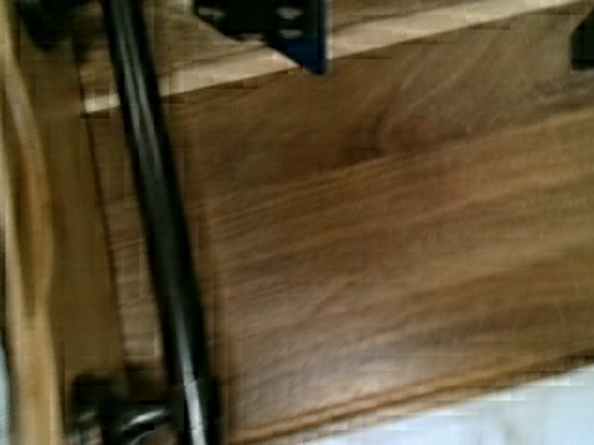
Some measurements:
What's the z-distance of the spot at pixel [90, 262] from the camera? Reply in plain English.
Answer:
31.9 cm.
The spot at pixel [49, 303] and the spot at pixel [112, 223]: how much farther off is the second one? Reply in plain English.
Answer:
Roughly 10.2 cm farther from the camera.
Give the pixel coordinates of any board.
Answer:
[433, 251]
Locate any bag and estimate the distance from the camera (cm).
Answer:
I can't spot any bag.
